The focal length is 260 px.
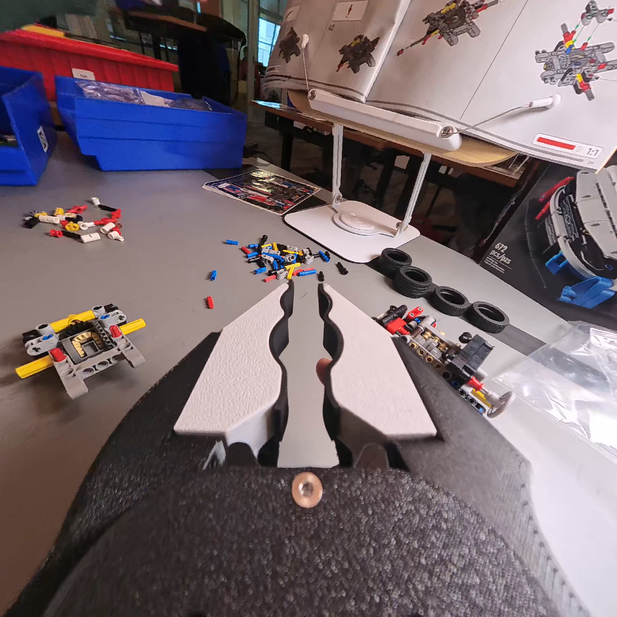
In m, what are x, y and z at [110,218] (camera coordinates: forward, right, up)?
(0.329, -0.251, 0.114)

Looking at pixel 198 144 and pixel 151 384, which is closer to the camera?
pixel 151 384

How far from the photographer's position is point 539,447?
203 mm

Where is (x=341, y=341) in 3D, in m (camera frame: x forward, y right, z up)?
(0.094, 0.012, -0.012)

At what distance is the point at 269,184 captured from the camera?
1.792ft

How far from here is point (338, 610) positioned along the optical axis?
0.04 meters

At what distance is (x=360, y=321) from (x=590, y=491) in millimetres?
234

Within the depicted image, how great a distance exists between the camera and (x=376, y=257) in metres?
0.38

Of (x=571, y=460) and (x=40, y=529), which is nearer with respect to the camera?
(x=40, y=529)

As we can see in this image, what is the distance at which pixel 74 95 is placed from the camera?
0.49 meters

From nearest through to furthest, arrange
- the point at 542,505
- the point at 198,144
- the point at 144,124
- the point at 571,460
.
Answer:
1. the point at 542,505
2. the point at 571,460
3. the point at 144,124
4. the point at 198,144

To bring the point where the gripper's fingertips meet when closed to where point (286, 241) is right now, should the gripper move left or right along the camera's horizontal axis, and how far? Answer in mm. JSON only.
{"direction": "left", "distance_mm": 33}

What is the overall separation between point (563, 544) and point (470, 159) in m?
0.34

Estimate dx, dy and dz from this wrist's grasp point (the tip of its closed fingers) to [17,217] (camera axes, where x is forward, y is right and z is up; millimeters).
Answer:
(151, -341, 92)

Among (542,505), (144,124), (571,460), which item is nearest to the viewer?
(542,505)

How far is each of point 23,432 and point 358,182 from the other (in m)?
2.96

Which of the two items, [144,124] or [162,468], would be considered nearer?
[162,468]

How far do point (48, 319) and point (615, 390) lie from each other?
475mm

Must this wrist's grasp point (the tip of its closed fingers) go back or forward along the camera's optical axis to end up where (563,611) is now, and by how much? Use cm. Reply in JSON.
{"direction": "back", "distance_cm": 11.3}

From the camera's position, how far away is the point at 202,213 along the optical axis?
39.6 centimetres

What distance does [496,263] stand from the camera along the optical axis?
1.342ft

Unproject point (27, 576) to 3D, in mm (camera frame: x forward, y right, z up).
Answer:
(112, -122, -116)

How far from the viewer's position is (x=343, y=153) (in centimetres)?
168.9

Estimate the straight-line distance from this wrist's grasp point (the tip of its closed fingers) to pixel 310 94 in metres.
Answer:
0.32

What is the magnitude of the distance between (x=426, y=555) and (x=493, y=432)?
36mm

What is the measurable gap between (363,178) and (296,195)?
8.421ft

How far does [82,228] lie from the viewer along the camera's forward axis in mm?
306
